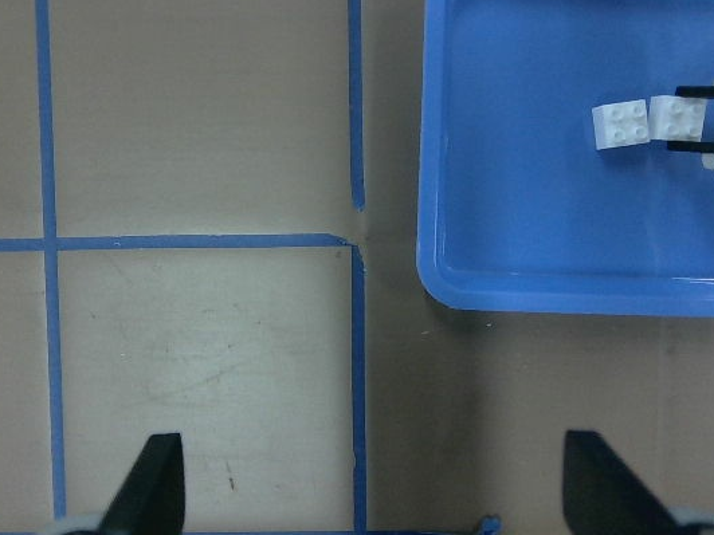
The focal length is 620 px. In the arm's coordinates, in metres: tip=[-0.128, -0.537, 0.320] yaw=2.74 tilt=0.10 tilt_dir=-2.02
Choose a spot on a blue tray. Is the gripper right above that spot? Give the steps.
Blue tray: at (537, 220)
Going straight down, the gripper lands at: (346, 284)
Error right in the picture ≈ 0.149 m
Error up in the picture ≈ 0.047 m
Picture right, in the arm's axes = (cos(yaw), sin(yaw)) = (cos(2.74), sin(2.74)) = (-0.920, 0.391)
Picture up, in the arm's axes = (-sin(yaw), cos(yaw)) = (-0.391, -0.920)
Move = error right * picture right + error up * picture up = 0.149 * (-0.920, 0.391) + 0.047 * (-0.391, -0.920) = (-0.155, 0.015) m
Goal = tip + move = (-0.128, -0.537) + (-0.155, 0.015) = (-0.283, -0.522) m
Length of the move = sqrt((-0.155)^2 + 0.015^2) = 0.156 m
Lined up (within 0.02 m)? 0.156 >= 0.02, so no
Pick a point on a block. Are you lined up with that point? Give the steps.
Block: at (622, 125)
Going straight down, the gripper lands at: (346, 284)
Error right in the picture ≈ 0.205 m
Error up in the picture ≈ 0.116 m
Picture right, in the arm's axes = (cos(yaw), sin(yaw)) = (cos(2.74), sin(2.74)) = (-0.920, 0.391)
Picture up, in the arm's axes = (-sin(yaw), cos(yaw)) = (-0.391, -0.920)
Move = error right * picture right + error up * picture up = 0.205 * (-0.920, 0.391) + 0.116 * (-0.391, -0.920) = (-0.234, -0.027) m
Goal = tip + move = (-0.128, -0.537) + (-0.234, -0.027) = (-0.362, -0.564) m
Length of the move = sqrt((-0.234)^2 + (-0.027)^2) = 0.236 m
Lined up (within 0.02 m)? 0.236 >= 0.02, so no
